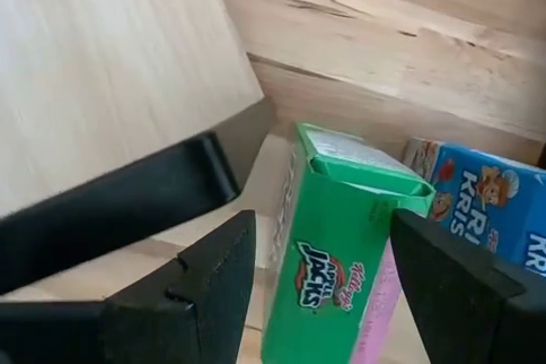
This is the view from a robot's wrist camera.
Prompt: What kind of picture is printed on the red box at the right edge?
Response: The box at the right edge is blue, not red, and it has a cartoon character on it.

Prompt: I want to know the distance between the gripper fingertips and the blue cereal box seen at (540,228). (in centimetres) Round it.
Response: 7 cm.

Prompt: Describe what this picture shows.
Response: A black gripper is positioned around a green Apple Jacks cereal box on a wooden surface, with a blue Krispies cereal box to the right and a pale wooden object with a black edge or handle at the left.

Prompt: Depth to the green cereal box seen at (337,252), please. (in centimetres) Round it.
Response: 11 cm.

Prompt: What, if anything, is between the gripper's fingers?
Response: A green Apple Jacks box is between the fingers, and it appears to be gripped or about to be gripped.

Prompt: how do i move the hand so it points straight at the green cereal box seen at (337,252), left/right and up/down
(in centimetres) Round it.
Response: Right: 0 cm, down: 1 cm.

